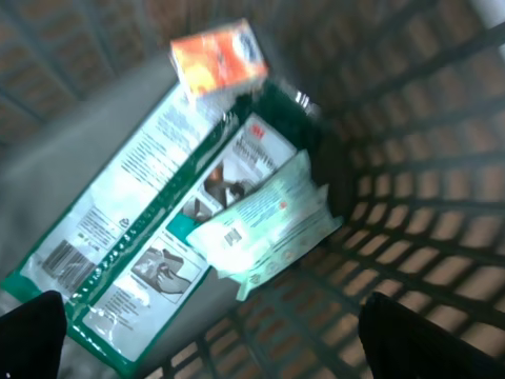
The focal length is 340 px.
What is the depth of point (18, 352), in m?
0.07
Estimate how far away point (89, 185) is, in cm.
29.7
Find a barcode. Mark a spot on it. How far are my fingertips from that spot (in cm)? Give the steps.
Where the fingertips would meet: pixel (206, 310), depth: about 9.5 cm
Barcode: pixel (67, 266), depth: about 28.9 cm
Ahead = object depth - fingertip depth = 28.9 - 9.5 = 19.4 cm
Right of the fingertips: about -11.9 cm
Down from the fingertips: about 3.2 cm
Distance = sqrt(ahead^2 + right^2 + down^2) = sqrt(19.4^2 + (-11.9)^2 + 3.2^2) = 23.0 cm
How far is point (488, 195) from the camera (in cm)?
20.3
